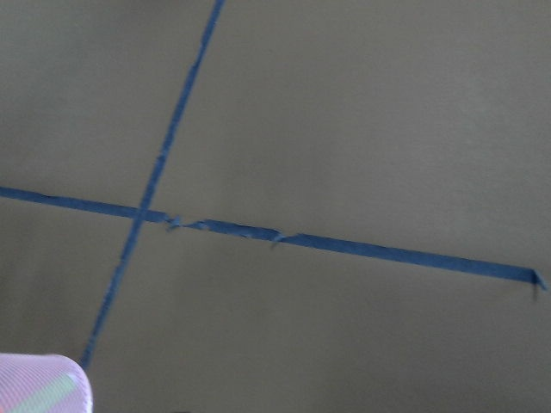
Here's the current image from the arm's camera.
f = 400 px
Prompt: The point at (x=278, y=307) and the point at (x=147, y=43): which one is nearer to the camera?
Response: point at (x=278, y=307)

Prompt: The point at (x=195, y=72) and the point at (x=457, y=132): which one is nearer to the camera?
Response: point at (x=457, y=132)

Prompt: The point at (x=65, y=179) and the point at (x=405, y=340): which one is nearer to the camera?
Response: point at (x=405, y=340)

Prompt: Can you tell how far the point at (x=273, y=70) is from the camera, in mm? A rough figure will do. Leave out the unit.
Response: 364

Prompt: Please determine how far apart the point at (x=65, y=179) and the point at (x=405, y=340) are. I need it in mm. A rough figure will do. Leave out the unit.
Response: 317

Prompt: How far is the point at (x=195, y=72) away from the point at (x=147, y=43), in mm? A rough figure will do. Leave out the unit.
Response: 71

